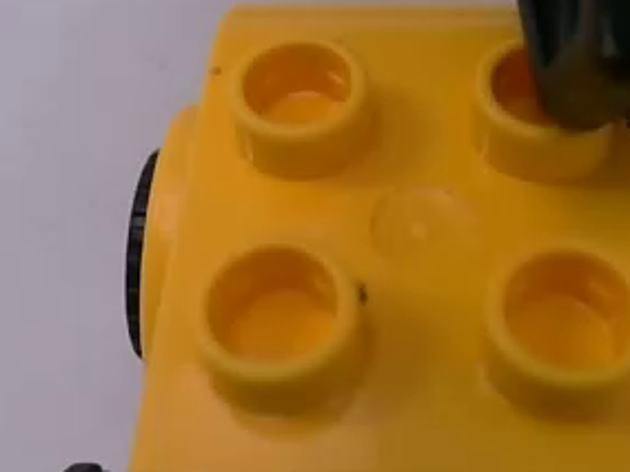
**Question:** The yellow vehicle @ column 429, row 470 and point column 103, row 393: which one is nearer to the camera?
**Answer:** The yellow vehicle @ column 429, row 470.

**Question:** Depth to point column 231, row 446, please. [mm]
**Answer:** About 54mm.

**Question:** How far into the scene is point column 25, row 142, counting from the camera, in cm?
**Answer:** About 13.9cm.

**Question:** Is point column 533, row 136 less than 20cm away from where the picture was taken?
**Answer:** Yes.

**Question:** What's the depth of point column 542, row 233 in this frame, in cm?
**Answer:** About 6.0cm.

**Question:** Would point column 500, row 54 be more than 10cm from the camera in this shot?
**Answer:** No.

